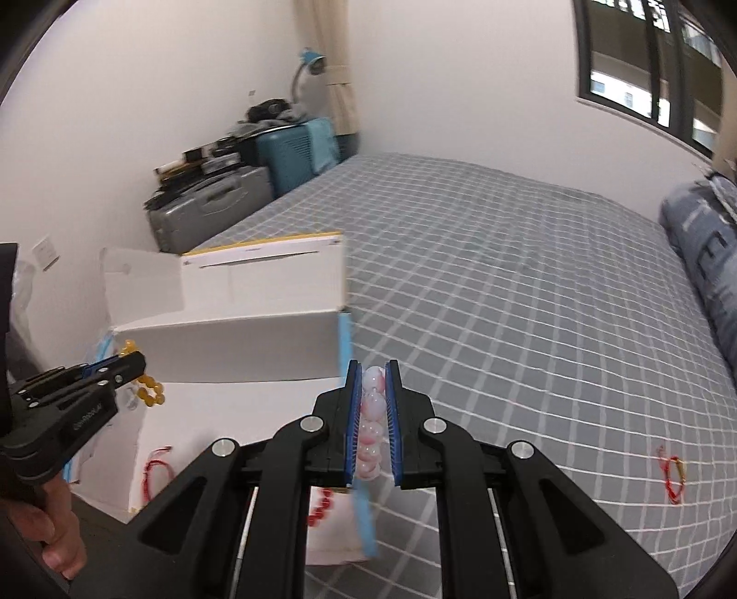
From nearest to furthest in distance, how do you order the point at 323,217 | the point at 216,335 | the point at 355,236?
the point at 216,335 < the point at 355,236 < the point at 323,217

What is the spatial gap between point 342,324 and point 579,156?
111.0 cm

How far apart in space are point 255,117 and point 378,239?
0.795m

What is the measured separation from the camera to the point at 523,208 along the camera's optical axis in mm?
805

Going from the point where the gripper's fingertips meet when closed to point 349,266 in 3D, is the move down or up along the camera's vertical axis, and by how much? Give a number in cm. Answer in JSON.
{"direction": "up", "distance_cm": 10.8}

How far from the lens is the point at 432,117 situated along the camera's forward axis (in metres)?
0.993

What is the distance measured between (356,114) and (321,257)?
97.7 cm

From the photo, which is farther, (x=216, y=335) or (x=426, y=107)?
(x=426, y=107)

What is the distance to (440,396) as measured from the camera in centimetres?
33.8

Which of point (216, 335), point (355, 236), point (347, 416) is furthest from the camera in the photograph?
point (355, 236)

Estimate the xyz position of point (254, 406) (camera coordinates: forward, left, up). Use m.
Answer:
(0.326, 0.159, -0.137)

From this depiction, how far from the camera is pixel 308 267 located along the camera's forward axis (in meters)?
0.503

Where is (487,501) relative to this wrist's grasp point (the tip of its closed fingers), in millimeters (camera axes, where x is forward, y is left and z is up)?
(-84, -22, -6)

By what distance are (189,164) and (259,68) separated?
57.6cm

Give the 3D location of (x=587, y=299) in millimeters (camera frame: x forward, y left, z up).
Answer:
(487, -450, 2)

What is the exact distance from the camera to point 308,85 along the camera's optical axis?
106.0 centimetres

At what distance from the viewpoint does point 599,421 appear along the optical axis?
0.273 meters

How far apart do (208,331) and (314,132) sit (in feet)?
3.379

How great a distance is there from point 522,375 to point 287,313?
1.050ft

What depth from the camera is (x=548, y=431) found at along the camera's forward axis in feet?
0.920

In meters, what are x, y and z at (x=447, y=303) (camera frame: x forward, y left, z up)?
(0.487, -0.124, -0.006)

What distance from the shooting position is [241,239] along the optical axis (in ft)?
2.293

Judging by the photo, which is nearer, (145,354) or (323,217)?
(145,354)

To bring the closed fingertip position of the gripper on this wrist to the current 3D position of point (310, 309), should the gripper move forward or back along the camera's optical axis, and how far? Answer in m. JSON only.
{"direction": "forward", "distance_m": 0.156}

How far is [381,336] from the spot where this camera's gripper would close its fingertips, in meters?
0.295

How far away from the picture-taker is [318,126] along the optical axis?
1021mm
